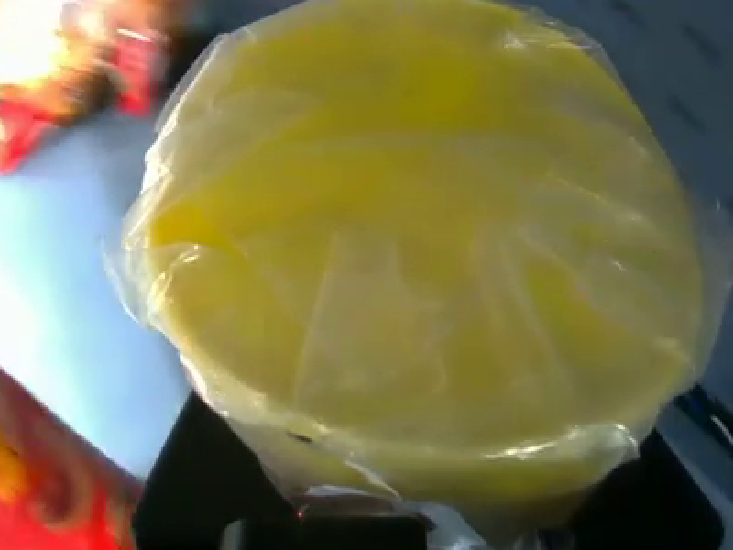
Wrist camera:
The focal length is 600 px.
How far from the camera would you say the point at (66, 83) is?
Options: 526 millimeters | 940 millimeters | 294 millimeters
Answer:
526 millimeters
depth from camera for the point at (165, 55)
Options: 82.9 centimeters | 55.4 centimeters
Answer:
55.4 centimeters
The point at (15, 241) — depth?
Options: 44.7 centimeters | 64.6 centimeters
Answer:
44.7 centimeters
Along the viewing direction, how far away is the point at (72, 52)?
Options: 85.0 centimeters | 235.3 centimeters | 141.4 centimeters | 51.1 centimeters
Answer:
51.1 centimeters
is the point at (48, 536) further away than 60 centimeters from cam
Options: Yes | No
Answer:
No
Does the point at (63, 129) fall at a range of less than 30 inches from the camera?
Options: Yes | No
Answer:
Yes
